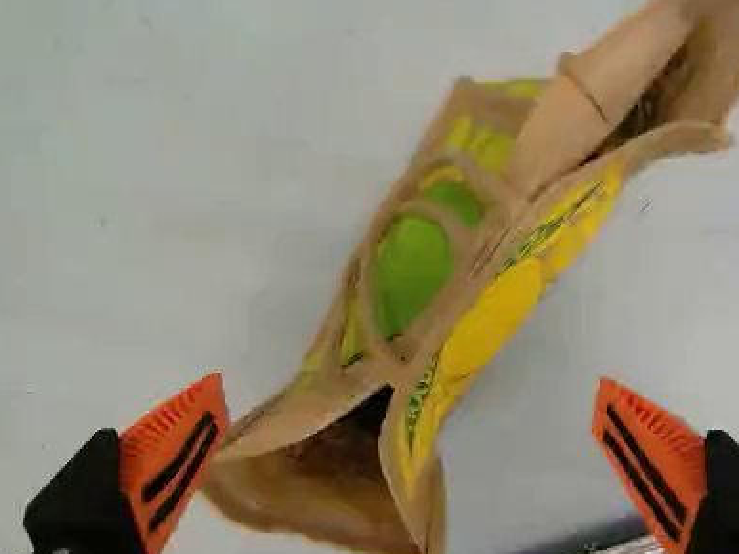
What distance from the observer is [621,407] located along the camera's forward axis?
5.98 inches

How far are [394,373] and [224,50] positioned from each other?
452mm

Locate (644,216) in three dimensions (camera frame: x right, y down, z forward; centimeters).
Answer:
(33.0, -7.2, 52.4)

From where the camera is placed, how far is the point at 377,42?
53.1cm

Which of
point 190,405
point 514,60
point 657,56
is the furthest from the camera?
point 514,60

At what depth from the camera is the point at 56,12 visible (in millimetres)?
581

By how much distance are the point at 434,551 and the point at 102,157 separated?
595mm

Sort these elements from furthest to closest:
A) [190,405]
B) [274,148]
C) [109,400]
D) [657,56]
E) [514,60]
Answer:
[109,400] → [274,148] → [514,60] → [657,56] → [190,405]

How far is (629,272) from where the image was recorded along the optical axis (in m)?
0.542

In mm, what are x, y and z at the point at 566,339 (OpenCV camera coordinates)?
(256, 81, 573)

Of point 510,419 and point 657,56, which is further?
point 510,419

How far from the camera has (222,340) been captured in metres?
0.648

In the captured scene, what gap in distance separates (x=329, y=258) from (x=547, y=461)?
0.413 m

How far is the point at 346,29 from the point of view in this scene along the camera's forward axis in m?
0.533

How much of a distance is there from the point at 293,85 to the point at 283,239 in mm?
185

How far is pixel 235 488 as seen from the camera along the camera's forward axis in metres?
0.337

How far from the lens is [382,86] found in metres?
0.540

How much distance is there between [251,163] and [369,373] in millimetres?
366

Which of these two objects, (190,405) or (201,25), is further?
(201,25)

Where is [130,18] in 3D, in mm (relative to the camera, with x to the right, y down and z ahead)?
(-278, -303, 569)

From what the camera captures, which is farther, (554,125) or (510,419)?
(510,419)

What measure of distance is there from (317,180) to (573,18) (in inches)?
13.47

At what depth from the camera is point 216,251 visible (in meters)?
0.620
